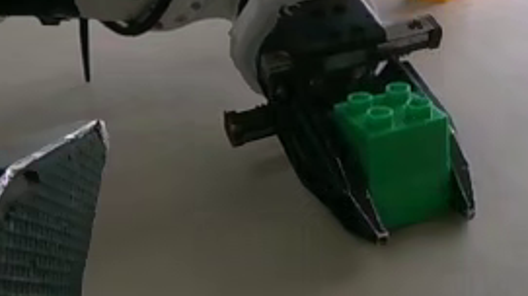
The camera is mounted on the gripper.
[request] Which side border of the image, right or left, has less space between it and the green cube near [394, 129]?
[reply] Right
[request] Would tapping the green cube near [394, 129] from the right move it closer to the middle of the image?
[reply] Yes
